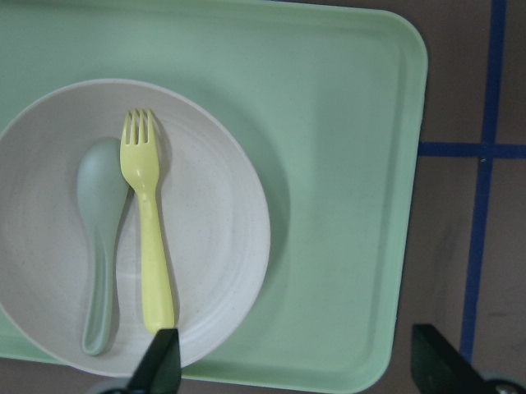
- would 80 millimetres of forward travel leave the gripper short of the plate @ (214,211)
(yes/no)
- Yes.
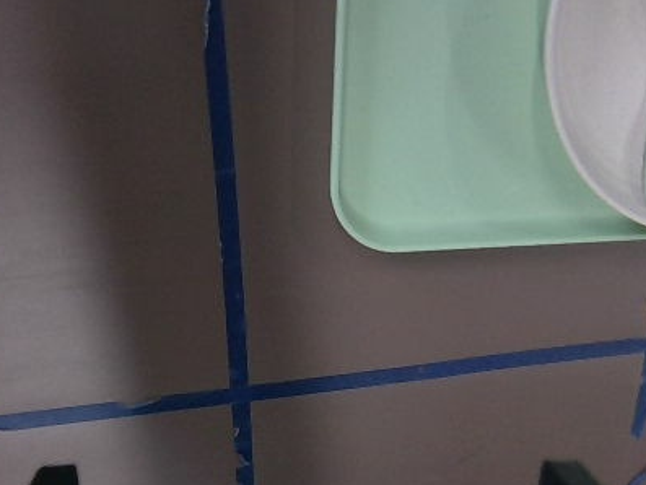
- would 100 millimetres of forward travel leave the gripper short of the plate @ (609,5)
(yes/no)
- Yes.
